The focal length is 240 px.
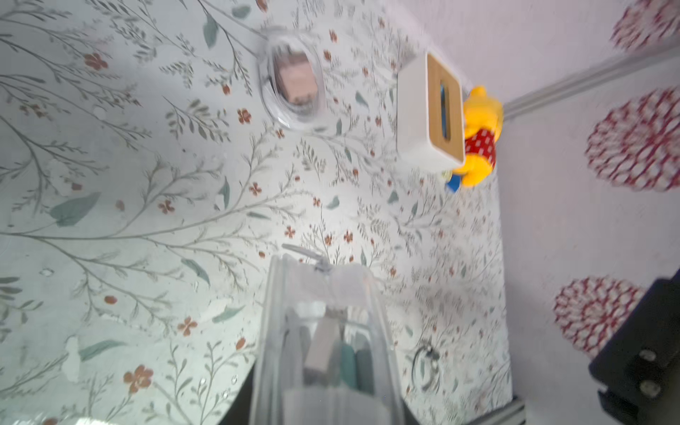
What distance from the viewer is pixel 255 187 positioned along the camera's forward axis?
0.26 m

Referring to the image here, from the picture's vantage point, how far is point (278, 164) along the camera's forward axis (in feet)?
0.93

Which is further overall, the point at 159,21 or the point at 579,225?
the point at 579,225

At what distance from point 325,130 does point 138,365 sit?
302mm

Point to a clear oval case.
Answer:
(323, 332)

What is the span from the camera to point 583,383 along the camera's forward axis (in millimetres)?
541

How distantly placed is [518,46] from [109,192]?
806 mm

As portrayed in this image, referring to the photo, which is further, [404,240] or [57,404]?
[404,240]

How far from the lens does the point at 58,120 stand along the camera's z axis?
0.18 m

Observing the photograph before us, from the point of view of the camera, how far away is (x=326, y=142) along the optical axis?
32.9 cm

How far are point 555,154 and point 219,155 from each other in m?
0.83

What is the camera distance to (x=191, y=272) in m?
0.22

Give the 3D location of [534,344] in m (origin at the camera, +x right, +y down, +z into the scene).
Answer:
(0.549, 0.326, 0.616)

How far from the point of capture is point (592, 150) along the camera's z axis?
0.58 meters

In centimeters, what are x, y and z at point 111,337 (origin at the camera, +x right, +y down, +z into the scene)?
(-16.4, 9.2, 18.4)

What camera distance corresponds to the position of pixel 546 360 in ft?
1.95

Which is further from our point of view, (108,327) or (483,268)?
(483,268)

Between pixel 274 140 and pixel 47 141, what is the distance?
0.18 m
